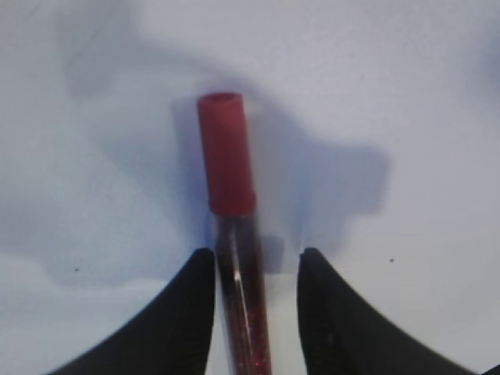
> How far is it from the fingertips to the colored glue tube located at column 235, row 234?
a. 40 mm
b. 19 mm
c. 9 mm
b. 19 mm
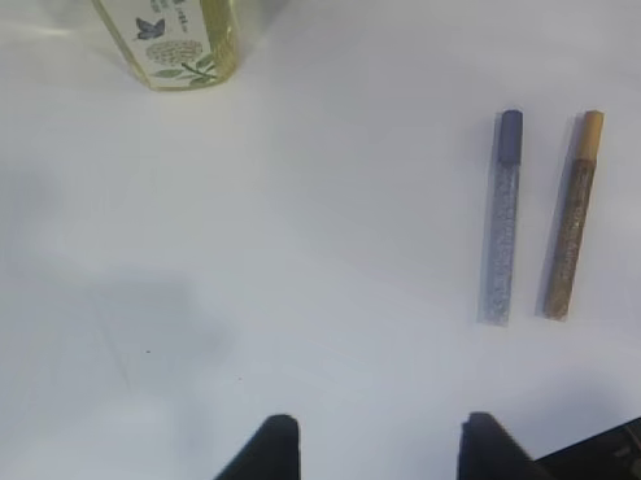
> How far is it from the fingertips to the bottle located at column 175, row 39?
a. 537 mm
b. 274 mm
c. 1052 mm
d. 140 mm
b. 274 mm
